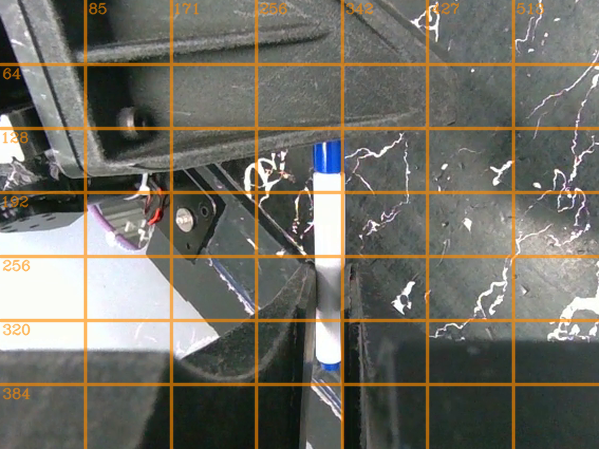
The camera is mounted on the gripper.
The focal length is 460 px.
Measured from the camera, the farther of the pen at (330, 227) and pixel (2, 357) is the pen at (330, 227).
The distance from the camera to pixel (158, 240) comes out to 43cm.
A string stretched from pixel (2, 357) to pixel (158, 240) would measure 41cm.
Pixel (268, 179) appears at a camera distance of 33cm.
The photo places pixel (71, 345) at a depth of 61cm.
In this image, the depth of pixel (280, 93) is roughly 10cm.
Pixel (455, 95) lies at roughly 10cm from the camera.
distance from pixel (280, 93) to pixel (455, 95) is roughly 4cm
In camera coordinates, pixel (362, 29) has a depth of 10cm.
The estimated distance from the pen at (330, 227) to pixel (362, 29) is 6cm.
